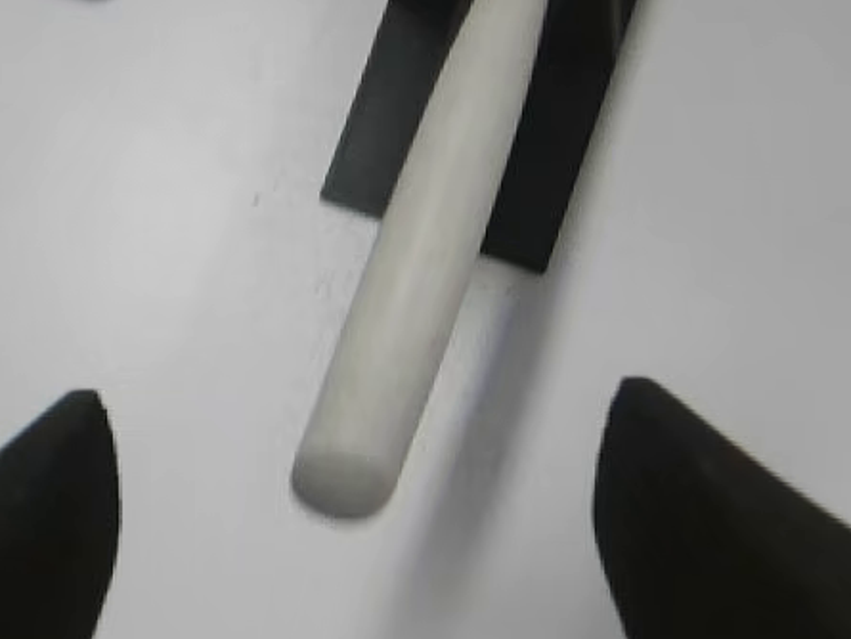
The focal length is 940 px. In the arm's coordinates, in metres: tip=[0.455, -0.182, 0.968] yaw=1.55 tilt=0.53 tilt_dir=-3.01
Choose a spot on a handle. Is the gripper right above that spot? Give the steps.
Handle: at (429, 242)
Going straight down, the gripper lands at: (377, 435)
Error right in the image ~ 0.008 m
Error up in the image ~ 0.033 m
Image right, in the arm's axes = (cos(yaw), sin(yaw)) = (cos(1.55), sin(1.55)) = (0.021, 1.000)
Image up, in the arm's axes = (-sin(yaw), cos(yaw)) = (-1.000, 0.021)
Move = error right * image right + error up * image up = 0.008 * (0.021, 1.000) + 0.033 * (-1.000, 0.021) = (-0.033, 0.009) m
Goal = tip + move = (0.455, -0.182) + (-0.033, 0.009) = (0.422, -0.173) m
Length of the move = sqrt((-0.033)**2 + 0.009**2) = 0.034 m
Lined up (within 0.02 m)? 0.034 >= 0.02, so no
